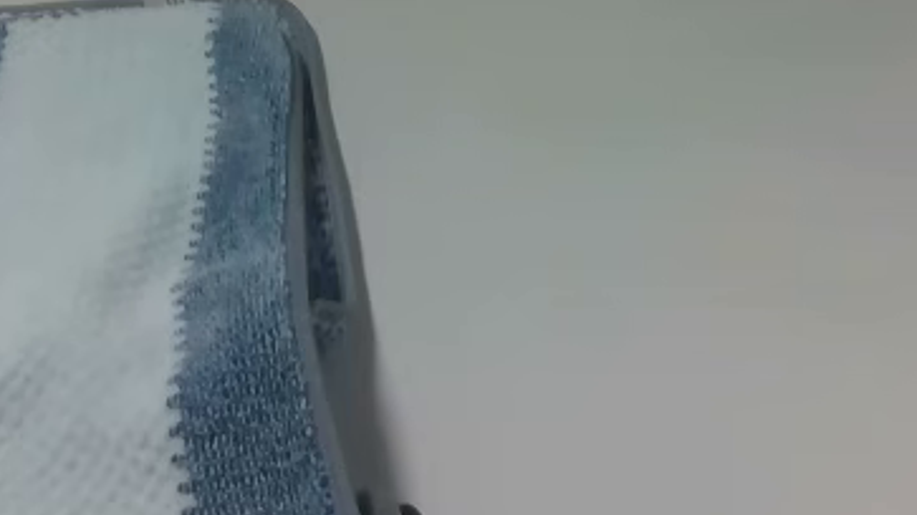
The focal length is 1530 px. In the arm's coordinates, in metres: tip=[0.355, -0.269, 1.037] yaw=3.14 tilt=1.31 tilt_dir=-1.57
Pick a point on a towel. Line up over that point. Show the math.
Towel: at (51, 233)
Spot straight below the gripper: below the image
Gap right in the image ≈ -0.114 m
Gap up in the image ≈ 0.311 m
Image right, in the arm's axes = (cos(yaw), sin(yaw)) = (cos(3.14), sin(3.14)) = (-1.000, 0.002)
Image up, in the arm's axes = (-sin(yaw), cos(yaw)) = (-0.002, -1.000)
Move = gap right * image right + gap up * image up = -0.114 * (-1.000, 0.002) + 0.311 * (-0.002, -1.000) = (0.113, -0.311) m
Goal = tip + move = (0.355, -0.269) + (0.113, -0.311) = (0.468, -0.580) m
Length of the move = sqrt(0.113^2 + (-0.311)^2) = 0.331 m
Lined up before the move (within 0.02 m)? 0.331 >= 0.02, so no
